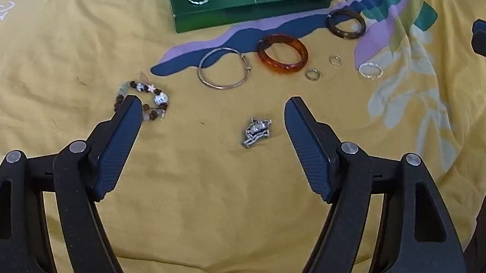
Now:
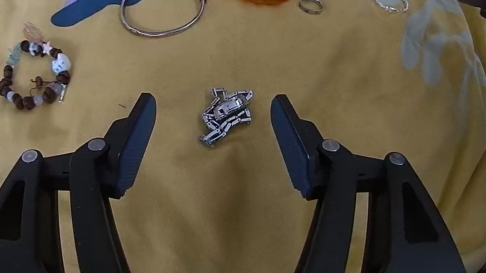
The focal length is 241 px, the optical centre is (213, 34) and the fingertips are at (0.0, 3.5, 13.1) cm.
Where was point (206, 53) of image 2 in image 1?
[248, 100]
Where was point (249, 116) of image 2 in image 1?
[268, 133]
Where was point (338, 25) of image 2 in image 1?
[328, 88]
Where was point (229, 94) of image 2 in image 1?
[259, 121]
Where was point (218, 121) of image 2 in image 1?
[252, 134]
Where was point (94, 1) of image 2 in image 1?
[180, 62]
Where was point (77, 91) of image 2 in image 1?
[172, 114]
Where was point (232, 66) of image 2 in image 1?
[261, 108]
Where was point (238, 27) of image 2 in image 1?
[267, 86]
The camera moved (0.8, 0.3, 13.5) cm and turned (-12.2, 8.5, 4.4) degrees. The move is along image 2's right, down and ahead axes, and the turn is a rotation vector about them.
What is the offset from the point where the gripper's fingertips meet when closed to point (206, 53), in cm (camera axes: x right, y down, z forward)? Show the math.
Match in image 1: (248, 100)
Lens distortion: small
Corrected for the turn = (248, 100) rotated by (12.2, -8.5, -4.4) degrees = (214, 45)
Shift in x = 214 − 206 = 8 px, too small to triangulate
Depth by eye ≈ 16.0 cm
Right of the camera = (x − centre x) × depth ÷ focal length = (206 − 213) × 16.0 ÷ 241 = -0.5 cm
Down from the camera = (y − centre y) × depth ÷ focal length = (53 − 34) × 16.0 ÷ 241 = 1.3 cm
Offset = (right, down, depth) − fingertips = (-0.5, 1.3, 16.0) − (0.0, 3.5, 13.1) = (-0.5, -2.2, 2.9) cm
Between the fingers? no
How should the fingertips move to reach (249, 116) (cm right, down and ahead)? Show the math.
Match in image 1: (268, 133)
Lens distortion: too large to triangulate
Depth by eye ≈ 13.1 cm
Right of the camera ≈ 2.1 cm
Down from the camera ≈ 4.7 cm
Offset = (right, down, depth) − fingertips = (2.1, 4.7, 13.1) − (0.0, 3.5, 13.1) = (2.1, 1.2, 0.0) cm
Between the fingers? maybe
